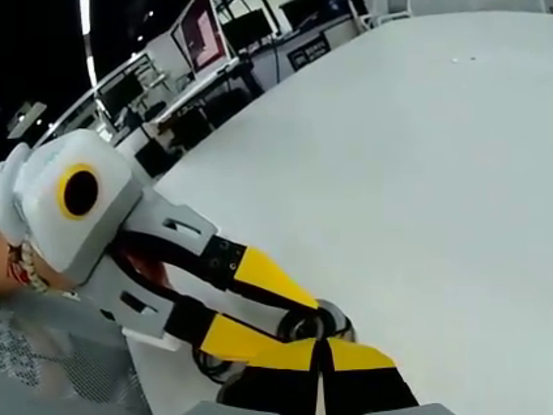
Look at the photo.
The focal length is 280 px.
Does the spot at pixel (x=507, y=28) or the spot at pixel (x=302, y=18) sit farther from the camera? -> The spot at pixel (x=302, y=18)
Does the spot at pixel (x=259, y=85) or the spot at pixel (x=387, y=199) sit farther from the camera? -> The spot at pixel (x=259, y=85)
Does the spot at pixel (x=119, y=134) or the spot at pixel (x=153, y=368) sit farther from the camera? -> The spot at pixel (x=119, y=134)
